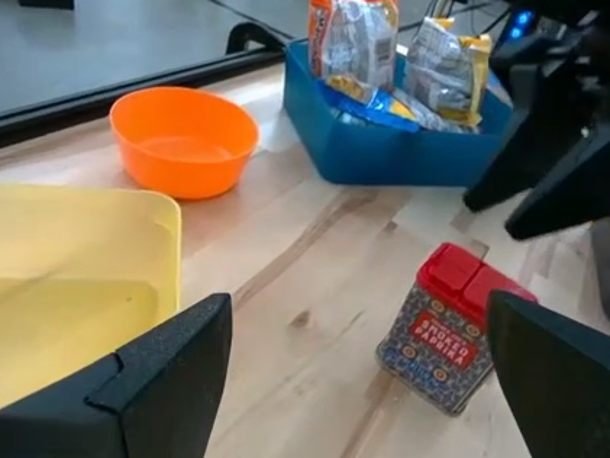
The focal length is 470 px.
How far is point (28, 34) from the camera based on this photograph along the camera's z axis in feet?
7.999

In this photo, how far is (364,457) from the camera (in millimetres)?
254

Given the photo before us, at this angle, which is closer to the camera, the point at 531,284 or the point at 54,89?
the point at 531,284

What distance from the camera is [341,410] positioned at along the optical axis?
10.73 inches

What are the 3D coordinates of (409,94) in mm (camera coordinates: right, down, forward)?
(123, -158, 550)

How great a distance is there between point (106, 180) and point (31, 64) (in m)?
2.270

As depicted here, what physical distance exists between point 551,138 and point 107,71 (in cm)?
247.3

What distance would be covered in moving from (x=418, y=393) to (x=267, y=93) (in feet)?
1.319

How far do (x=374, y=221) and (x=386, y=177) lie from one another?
2.44 inches

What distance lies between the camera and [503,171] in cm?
23.2

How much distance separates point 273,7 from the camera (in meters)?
3.708

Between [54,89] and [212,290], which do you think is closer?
[212,290]

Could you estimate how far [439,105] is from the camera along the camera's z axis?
0.527 m

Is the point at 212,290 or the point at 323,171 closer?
the point at 212,290

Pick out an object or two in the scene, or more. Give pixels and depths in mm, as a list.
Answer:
- jar (444, 331): 264 mm

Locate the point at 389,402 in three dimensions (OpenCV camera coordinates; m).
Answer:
(0.051, 0.105, 0.284)

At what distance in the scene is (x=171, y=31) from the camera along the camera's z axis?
2.925m

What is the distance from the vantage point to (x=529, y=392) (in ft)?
0.286
